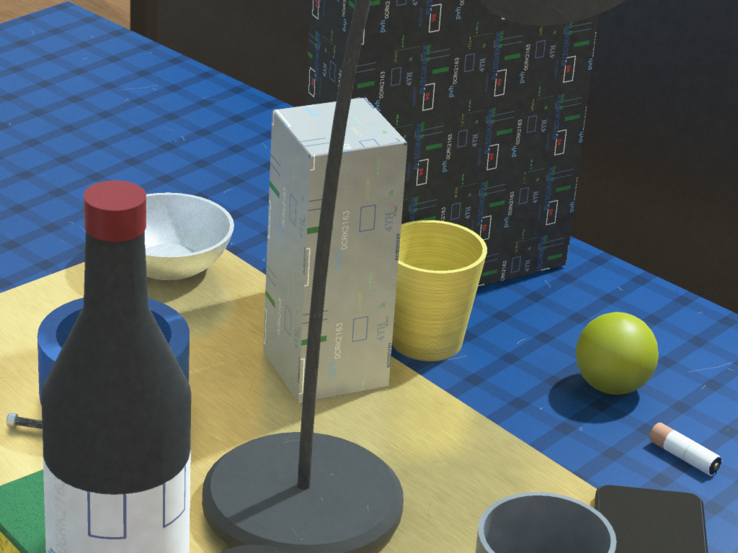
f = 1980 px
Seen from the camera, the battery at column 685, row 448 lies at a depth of 1.30 metres.
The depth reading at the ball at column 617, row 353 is 1.34 metres.
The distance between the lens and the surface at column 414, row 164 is 1.39 metres.
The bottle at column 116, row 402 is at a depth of 0.98 metres.
